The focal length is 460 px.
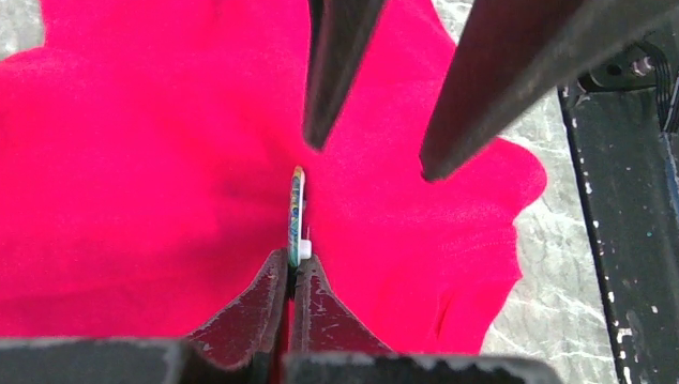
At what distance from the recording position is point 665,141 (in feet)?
0.939

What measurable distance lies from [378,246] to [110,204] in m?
0.114

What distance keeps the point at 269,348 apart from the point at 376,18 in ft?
0.196

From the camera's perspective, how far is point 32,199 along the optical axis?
17.3 cm

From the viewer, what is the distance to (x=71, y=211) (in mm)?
175

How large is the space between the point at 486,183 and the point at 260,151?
0.359 feet

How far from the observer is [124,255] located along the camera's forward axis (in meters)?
0.178

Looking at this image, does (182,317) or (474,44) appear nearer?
(474,44)

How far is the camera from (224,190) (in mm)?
196

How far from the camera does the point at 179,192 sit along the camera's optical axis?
19.0 centimetres

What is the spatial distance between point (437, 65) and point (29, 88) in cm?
18.7

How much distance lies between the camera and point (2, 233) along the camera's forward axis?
0.166 meters

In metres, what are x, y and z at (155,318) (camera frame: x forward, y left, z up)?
(0.184, 0.075, -0.052)

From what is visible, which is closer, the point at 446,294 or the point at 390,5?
the point at 446,294

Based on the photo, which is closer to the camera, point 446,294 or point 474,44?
point 474,44

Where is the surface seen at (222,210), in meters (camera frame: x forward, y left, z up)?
(0.192, 0.049, -0.008)

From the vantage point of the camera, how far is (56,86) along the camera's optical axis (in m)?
0.185

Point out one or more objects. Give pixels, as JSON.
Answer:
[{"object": "brooch", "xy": [295, 216]}]
